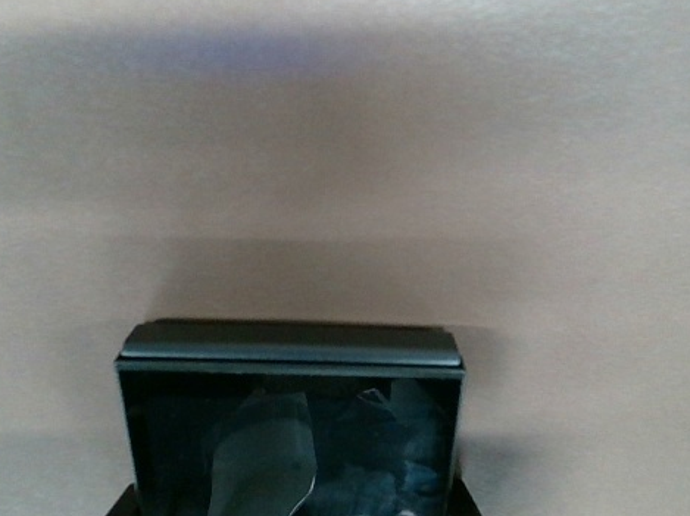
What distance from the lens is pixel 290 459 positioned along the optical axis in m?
0.12

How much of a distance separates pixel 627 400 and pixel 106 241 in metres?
0.12

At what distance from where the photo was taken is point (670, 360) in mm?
128

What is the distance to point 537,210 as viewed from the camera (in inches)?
4.58

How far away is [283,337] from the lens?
4.66 inches

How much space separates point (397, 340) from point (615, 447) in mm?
65

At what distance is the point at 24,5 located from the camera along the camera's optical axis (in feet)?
0.34

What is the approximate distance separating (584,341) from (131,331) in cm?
9.9

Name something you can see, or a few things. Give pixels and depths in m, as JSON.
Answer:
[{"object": "phone", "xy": [303, 474], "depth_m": 0.122}]

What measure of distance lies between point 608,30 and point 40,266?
12.2cm

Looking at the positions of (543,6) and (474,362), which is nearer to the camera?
(543,6)

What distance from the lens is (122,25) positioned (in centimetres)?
10.5

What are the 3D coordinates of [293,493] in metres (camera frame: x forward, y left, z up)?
(0.123, 0.011, -0.052)

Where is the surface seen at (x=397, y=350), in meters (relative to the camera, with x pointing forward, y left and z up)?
(0.115, -0.011, -0.019)

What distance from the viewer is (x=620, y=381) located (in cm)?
13.0

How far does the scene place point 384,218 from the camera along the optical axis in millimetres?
117
